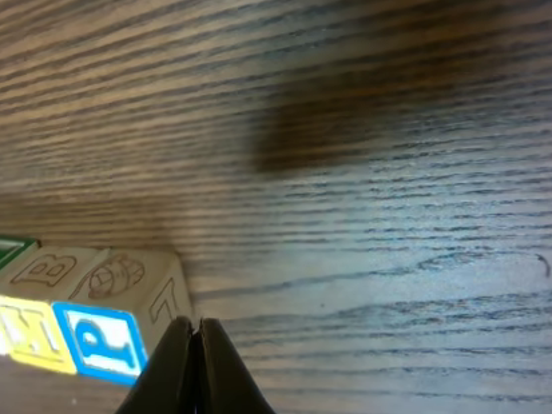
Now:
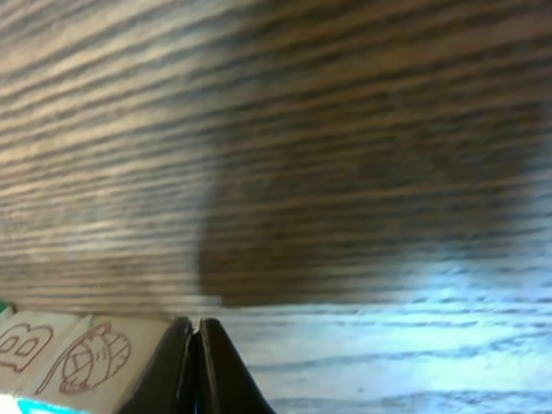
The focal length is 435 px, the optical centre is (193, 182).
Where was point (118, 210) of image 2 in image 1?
[142, 157]
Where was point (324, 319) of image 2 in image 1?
[298, 247]
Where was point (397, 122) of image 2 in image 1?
[359, 94]
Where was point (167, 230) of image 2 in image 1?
[181, 174]
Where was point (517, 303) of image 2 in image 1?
[436, 232]
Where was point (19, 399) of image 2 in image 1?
[55, 303]
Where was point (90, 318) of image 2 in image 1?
[107, 250]
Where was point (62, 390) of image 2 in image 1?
[90, 296]
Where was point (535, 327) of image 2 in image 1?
[447, 250]
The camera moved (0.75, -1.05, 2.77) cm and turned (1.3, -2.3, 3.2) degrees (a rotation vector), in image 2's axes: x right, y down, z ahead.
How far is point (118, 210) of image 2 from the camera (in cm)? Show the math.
Match in image 1: (142, 157)
Lens distortion: small
Corrected for the turn = (142, 157) rotated by (-1.3, 2.3, -3.2) degrees = (159, 169)
Shift in x = 159 - 118 = 41 px
Pixels from centre = 159 - 193 = -34 px
Depth = (focal length · move right - pixels from centre · move ahead) / shift = (435 · 0.75 - (-34) · 2.77) / 41 = (326.25 - (-94.18)) / 41 = 420.43 / 41 = 10.3 cm
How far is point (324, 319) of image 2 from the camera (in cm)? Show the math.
Match in image 1: (298, 247)
Lens distortion: small
Corrected for the turn = (298, 247) rotated by (-1.3, 2.3, -3.2) degrees = (321, 251)
Shift in y = 251 - 319 = -68 px
Pixels from centre = 251 - 182 = 69 px
Depth = (focal length · move down - pixels from centre · move ahead) / shift = (435 · (-1.05) - 69 · 2.77) / (-68) = (-456.75 - 191.13) / (-68) = -647.88 / (-68) = 9.5 cm
